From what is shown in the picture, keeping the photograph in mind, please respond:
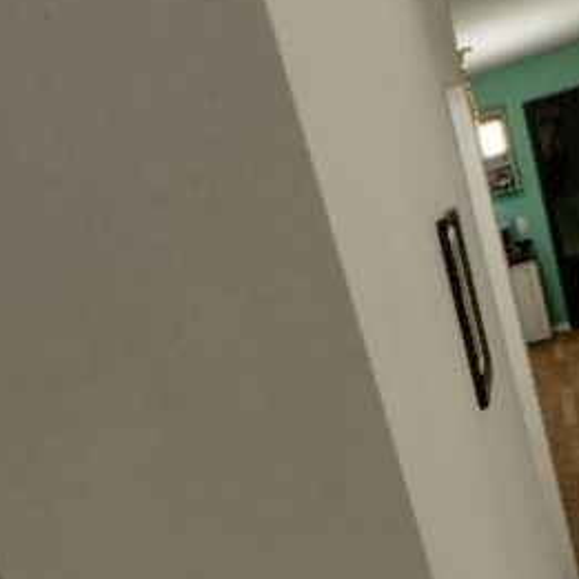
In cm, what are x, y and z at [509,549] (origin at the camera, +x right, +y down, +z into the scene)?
(34, 40, 103)

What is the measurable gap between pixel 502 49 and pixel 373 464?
528 cm

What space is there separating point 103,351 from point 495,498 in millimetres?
672

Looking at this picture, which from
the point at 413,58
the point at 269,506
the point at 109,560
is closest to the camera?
the point at 269,506

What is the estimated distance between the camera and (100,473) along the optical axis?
65 cm

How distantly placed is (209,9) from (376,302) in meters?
0.26

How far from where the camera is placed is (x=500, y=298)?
8.58ft

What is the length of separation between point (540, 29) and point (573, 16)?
23 centimetres

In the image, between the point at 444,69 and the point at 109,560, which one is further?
the point at 444,69

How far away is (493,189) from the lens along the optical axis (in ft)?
22.0

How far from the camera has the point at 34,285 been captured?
63 cm

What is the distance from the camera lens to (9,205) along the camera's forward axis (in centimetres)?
62

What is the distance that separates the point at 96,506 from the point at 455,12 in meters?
3.28

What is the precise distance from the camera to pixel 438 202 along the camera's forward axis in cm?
116

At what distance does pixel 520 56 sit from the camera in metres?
6.04

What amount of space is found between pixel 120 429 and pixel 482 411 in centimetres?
66

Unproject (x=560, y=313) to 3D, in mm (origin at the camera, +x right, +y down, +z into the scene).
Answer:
(2646, 261, 6727)

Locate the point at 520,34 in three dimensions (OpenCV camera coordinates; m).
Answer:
(1.52, -1.63, 4.76)

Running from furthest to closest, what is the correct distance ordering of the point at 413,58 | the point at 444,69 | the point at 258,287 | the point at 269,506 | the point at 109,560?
1. the point at 444,69
2. the point at 413,58
3. the point at 109,560
4. the point at 269,506
5. the point at 258,287

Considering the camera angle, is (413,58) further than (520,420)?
No

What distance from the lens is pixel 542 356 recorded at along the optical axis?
618 cm

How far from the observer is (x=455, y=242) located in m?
1.21

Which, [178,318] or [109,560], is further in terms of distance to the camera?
[109,560]
